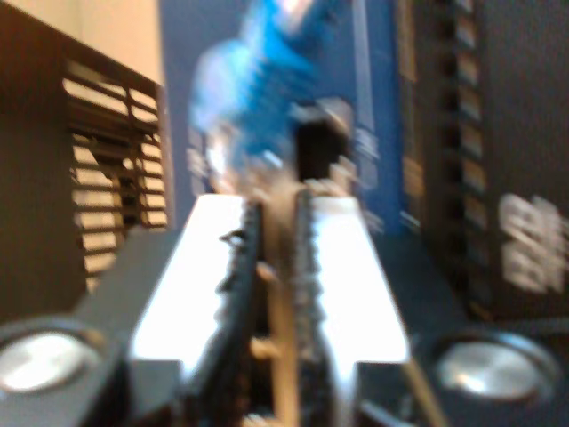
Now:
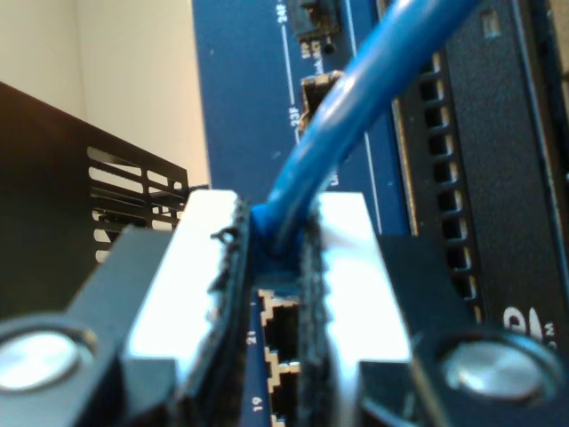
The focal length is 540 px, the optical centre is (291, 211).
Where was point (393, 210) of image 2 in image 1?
[384, 85]
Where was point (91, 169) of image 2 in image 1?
[65, 80]
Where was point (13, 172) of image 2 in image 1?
out of view
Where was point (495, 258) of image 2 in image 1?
[509, 138]
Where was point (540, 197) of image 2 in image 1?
out of view
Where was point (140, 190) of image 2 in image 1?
[124, 109]
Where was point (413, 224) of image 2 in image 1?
[407, 97]
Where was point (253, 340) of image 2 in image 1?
hidden
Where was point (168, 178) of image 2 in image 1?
[155, 99]
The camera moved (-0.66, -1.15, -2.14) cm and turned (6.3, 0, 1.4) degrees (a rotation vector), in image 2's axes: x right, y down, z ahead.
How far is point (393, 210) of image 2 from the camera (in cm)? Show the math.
In image 1: (384, 85)
Lens distortion: small
With the camera's turn undone = (384, 85) rotated by (-6.3, 0, -1.4) degrees = (380, 144)
Parallax in y = 144 − 210 = -66 px
Pixels from centre = 144 − 211 = -67 px
Depth = (focal length × move down − pixels from centre × move ahead) ÷ parallax = (540 × (-1.15) − (-67) × (-2.14)) ÷ (-66) = (-621 − 143.38) ÷ (-66) = -764.38 ÷ (-66) = 11.6 cm
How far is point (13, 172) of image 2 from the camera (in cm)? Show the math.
In image 1: out of view, so can't triangulate
Estimated depth ≈ 29.5 cm
